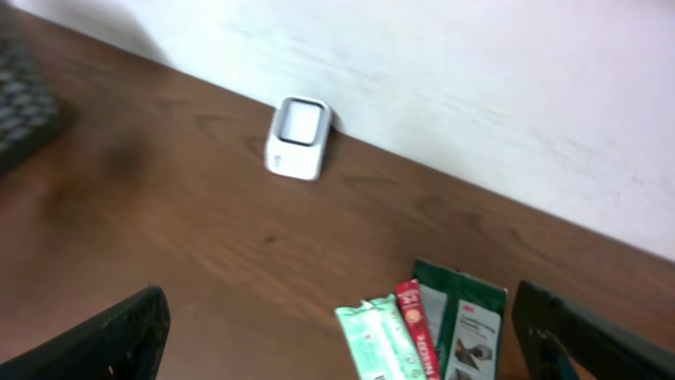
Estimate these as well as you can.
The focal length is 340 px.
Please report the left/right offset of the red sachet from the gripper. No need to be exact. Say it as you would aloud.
Right: one hundred three millimetres.
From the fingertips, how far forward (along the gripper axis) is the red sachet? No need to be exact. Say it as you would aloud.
Three hundred four millimetres.
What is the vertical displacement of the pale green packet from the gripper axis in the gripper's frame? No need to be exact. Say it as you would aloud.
Down: two hundred ninety-five millimetres.
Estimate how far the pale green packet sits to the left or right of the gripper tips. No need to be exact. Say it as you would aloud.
Right: sixty millimetres.
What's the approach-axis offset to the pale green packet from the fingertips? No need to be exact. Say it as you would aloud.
Two hundred thirty-eight millimetres.
